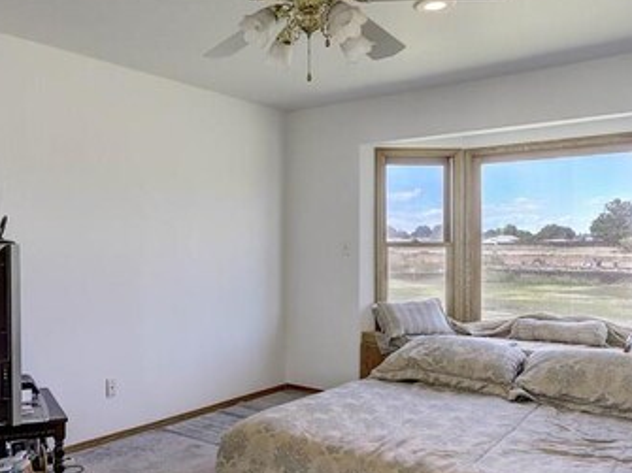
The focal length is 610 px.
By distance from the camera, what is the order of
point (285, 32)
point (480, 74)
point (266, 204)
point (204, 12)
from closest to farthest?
point (285, 32) → point (204, 12) → point (480, 74) → point (266, 204)

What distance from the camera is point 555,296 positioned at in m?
4.79

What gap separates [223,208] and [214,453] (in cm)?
191

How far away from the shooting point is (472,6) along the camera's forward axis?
3163 mm

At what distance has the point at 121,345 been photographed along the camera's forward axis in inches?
151

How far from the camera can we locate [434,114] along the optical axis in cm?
473

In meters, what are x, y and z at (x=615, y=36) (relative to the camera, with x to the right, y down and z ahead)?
(1.61, -1.08, 3.76)

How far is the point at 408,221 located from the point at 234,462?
2.85 meters

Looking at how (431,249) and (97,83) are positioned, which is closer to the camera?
(97,83)

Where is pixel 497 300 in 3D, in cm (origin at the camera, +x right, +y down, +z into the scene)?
(137, 52, 500)

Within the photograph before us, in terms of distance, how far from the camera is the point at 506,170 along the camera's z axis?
16.5 feet

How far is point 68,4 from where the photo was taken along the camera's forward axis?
2854mm

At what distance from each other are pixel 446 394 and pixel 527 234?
1.76 metres

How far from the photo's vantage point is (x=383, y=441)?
2.75 meters

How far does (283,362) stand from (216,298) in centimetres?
108

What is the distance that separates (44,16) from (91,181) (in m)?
1.03

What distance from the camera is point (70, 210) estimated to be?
353 cm

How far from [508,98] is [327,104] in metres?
1.40

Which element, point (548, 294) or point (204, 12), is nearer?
point (204, 12)

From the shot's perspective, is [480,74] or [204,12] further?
[480,74]

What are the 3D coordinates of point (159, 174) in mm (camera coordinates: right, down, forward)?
(-1098, -434, 4152)

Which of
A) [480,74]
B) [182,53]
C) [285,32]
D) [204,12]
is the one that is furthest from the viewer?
[480,74]

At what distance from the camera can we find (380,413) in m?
3.21
